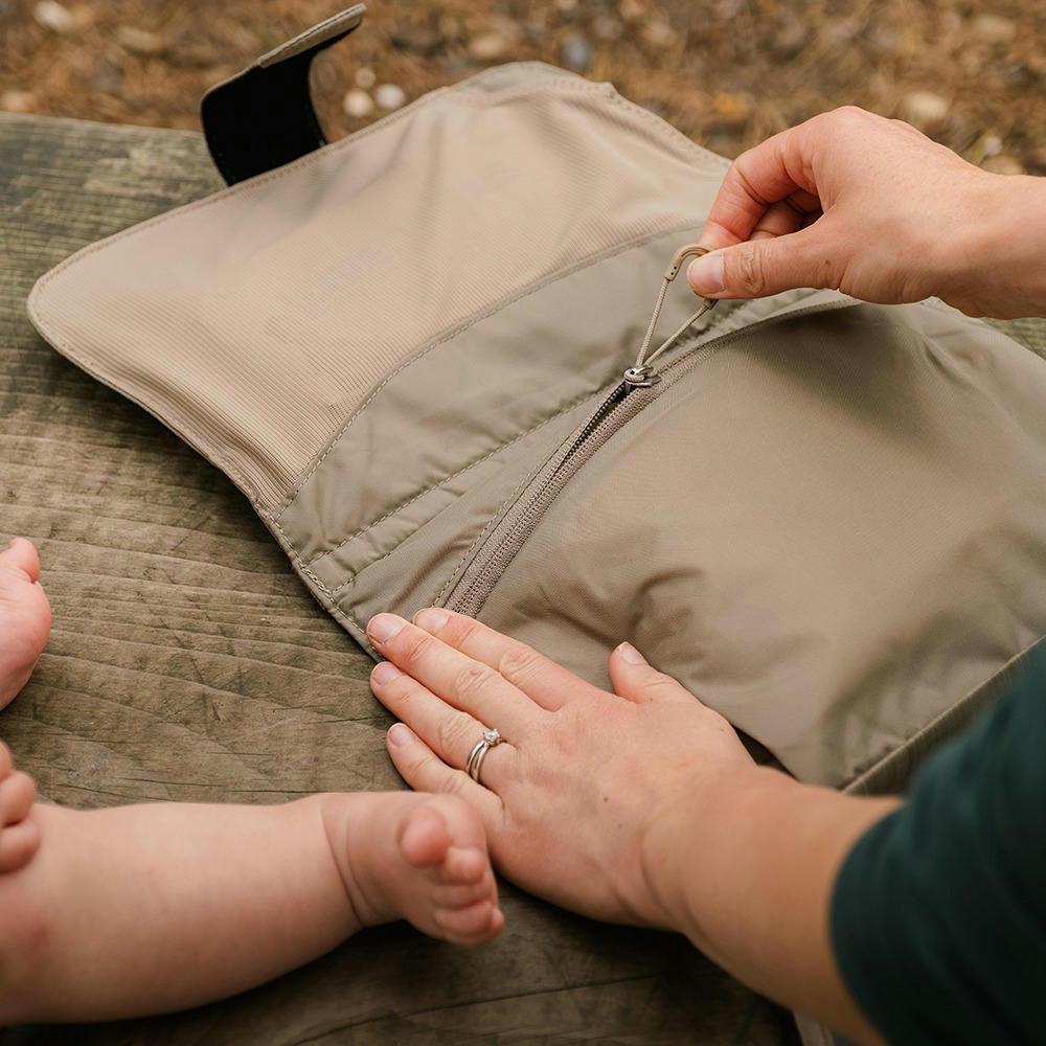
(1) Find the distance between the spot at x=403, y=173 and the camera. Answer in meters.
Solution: 0.872 meters, roughly.
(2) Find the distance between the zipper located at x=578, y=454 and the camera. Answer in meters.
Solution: 0.754 meters, roughly.
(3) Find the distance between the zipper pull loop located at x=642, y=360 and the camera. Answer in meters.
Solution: 0.778 meters, roughly.
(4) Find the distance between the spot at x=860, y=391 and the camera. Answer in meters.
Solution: 0.749 meters, roughly.
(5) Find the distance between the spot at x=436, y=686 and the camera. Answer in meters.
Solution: 0.717 meters, roughly.
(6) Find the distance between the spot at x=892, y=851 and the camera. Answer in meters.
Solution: 0.516 meters, roughly.
